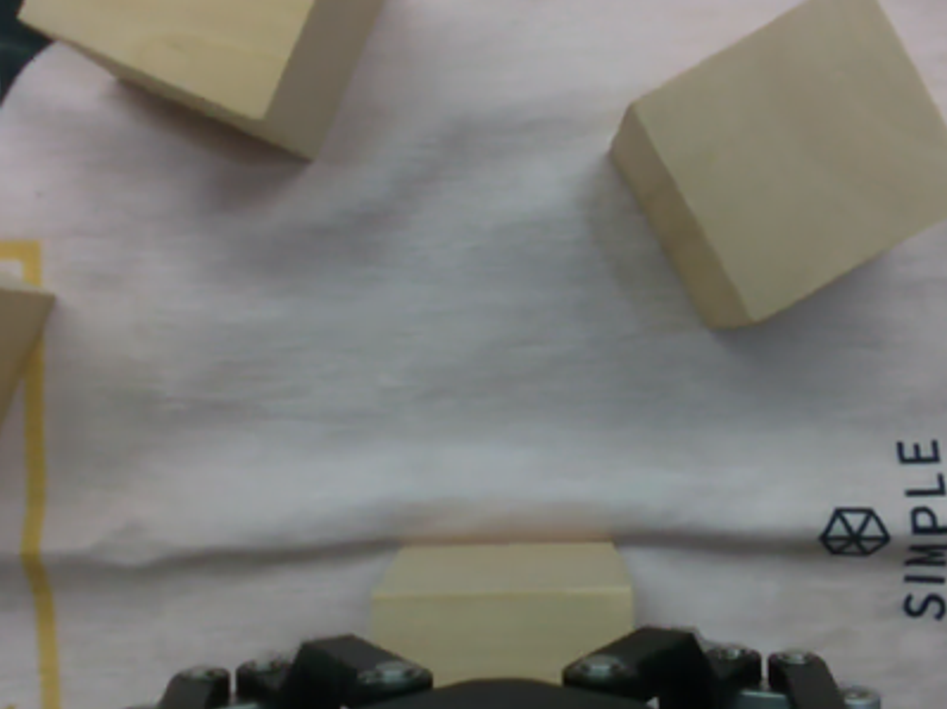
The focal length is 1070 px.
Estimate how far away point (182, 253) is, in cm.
30.3
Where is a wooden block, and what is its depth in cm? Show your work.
Location: (786, 155)
Edge pixels: (727, 47), (851, 267)
Span in the image = sqrt((851 - 727)^2 + (267 - 47)^2) = 253 px
Physical span ≈ 5.7 cm
Distance = focal length * physical span / span in the image = 1070 * 5.7 / 253 = 24.1 cm
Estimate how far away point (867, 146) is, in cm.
24.4
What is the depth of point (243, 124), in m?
0.27
